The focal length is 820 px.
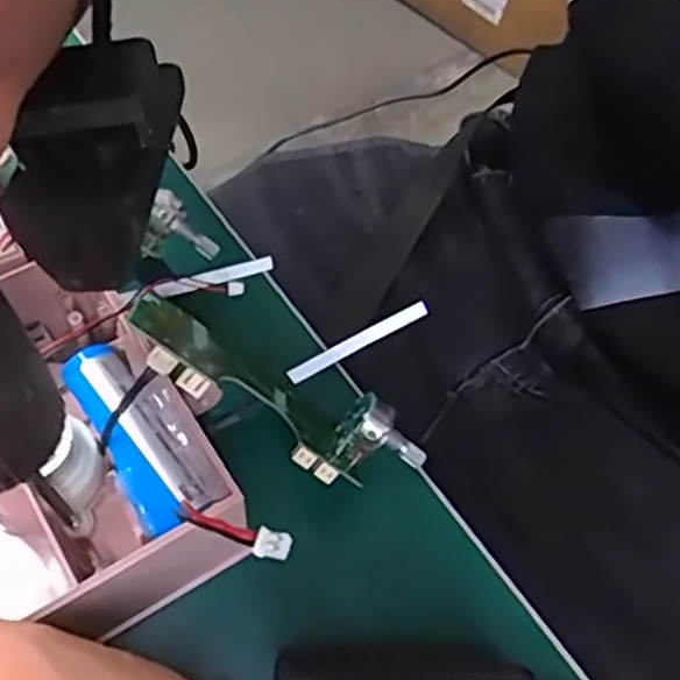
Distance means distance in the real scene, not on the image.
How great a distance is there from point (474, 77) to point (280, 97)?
1.141 ft

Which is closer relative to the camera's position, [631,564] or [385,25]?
[631,564]

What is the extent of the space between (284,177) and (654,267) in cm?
23.7

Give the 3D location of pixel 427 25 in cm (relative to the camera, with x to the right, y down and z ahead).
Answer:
(15.0, -53.8, 140.1)

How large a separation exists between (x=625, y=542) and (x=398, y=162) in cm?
26.0

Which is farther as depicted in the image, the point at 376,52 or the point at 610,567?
the point at 376,52

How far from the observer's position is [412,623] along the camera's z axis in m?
0.252

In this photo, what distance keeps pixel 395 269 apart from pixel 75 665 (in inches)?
12.87

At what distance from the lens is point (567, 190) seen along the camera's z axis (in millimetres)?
421

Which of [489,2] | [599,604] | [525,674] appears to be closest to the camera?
[525,674]

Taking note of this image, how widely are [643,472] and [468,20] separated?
43.22 inches

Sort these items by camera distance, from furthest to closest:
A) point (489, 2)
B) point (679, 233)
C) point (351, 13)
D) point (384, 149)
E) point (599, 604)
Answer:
point (351, 13) → point (489, 2) → point (384, 149) → point (599, 604) → point (679, 233)

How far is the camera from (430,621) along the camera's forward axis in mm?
252

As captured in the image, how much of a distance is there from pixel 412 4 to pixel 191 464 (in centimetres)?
134.5

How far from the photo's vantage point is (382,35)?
148.3cm

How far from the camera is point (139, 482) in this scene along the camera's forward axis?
0.246 metres

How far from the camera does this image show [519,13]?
4.021 feet

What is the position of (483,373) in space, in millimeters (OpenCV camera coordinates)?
(78, 18, 443)

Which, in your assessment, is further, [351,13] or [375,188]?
[351,13]

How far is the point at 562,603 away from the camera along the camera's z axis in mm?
417

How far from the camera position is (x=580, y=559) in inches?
16.87

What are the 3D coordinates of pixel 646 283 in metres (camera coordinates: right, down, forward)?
(0.142, -0.026, 0.376)

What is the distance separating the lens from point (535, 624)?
0.258 m
